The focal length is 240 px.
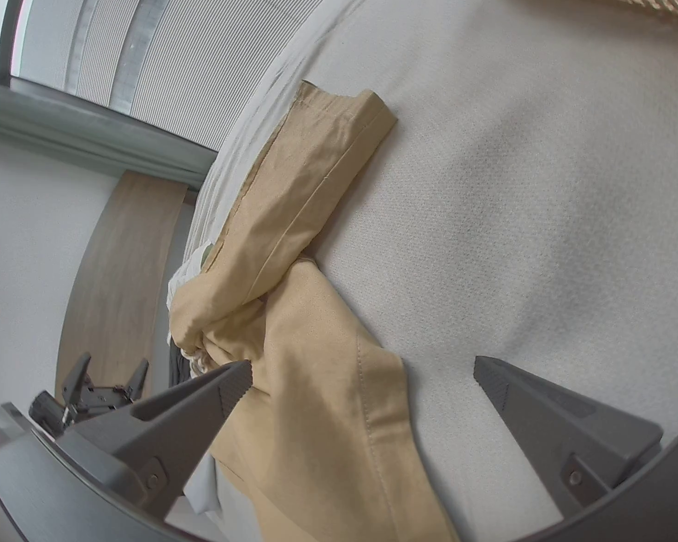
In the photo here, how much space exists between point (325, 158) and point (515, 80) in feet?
0.364

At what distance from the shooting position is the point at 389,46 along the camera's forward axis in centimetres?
14.9

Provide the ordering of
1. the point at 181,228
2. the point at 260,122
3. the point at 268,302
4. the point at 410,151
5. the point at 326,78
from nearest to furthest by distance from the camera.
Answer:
1. the point at 410,151
2. the point at 268,302
3. the point at 326,78
4. the point at 260,122
5. the point at 181,228

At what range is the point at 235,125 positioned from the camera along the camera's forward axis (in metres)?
0.920

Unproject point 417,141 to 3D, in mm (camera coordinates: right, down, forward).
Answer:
(41, -68, 110)

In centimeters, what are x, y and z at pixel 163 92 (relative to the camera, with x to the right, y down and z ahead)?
(-90.0, -84.1, 83.9)

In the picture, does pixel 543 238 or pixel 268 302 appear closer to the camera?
pixel 543 238

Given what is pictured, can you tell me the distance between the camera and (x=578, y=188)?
0.051m

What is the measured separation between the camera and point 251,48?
30.30 inches

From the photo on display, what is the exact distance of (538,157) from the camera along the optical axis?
61mm

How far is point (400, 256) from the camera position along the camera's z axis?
0.110m

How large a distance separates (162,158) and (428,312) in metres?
1.480

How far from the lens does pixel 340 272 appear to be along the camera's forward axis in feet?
0.479

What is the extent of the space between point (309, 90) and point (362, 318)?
0.285 metres

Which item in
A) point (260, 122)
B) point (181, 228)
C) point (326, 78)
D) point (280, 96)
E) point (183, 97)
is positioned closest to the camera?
point (326, 78)

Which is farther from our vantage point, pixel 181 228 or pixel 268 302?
pixel 181 228

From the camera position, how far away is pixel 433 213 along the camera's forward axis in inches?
3.85

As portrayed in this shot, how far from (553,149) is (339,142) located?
0.112 meters

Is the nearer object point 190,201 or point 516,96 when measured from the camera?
point 516,96

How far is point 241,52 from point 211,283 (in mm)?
1188

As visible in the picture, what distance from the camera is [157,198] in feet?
3.560

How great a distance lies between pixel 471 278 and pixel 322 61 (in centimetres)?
35.6

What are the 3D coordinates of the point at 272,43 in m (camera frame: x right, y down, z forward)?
(-0.323, -0.990, 0.763)
